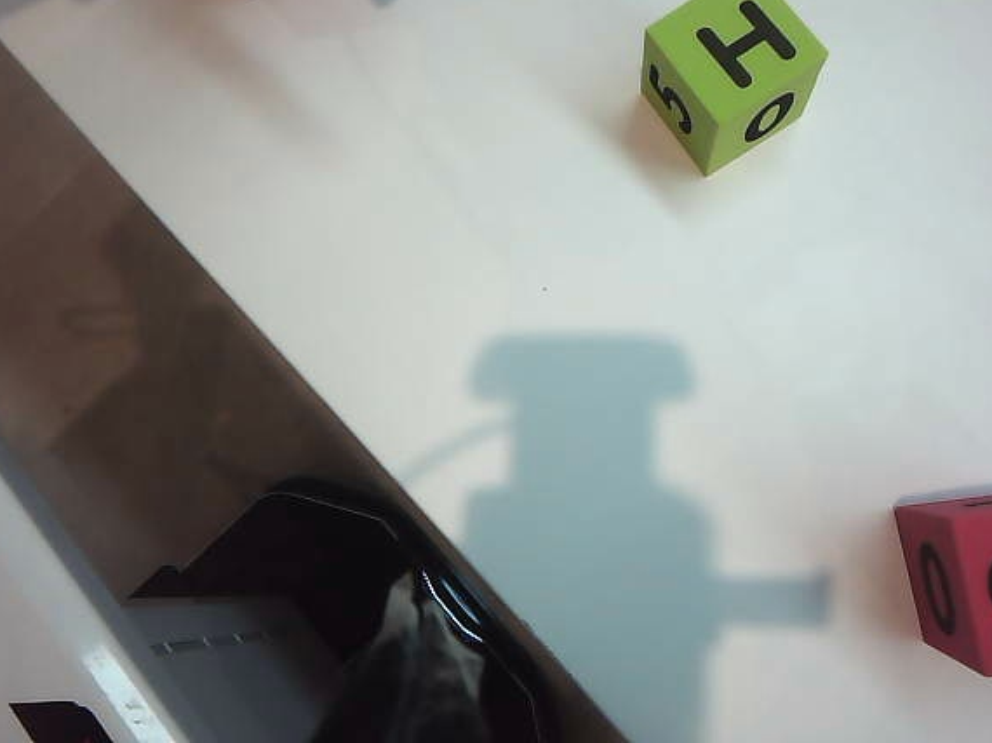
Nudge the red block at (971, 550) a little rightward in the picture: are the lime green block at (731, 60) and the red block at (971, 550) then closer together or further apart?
further apart
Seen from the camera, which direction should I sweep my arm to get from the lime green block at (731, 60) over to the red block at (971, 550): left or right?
right
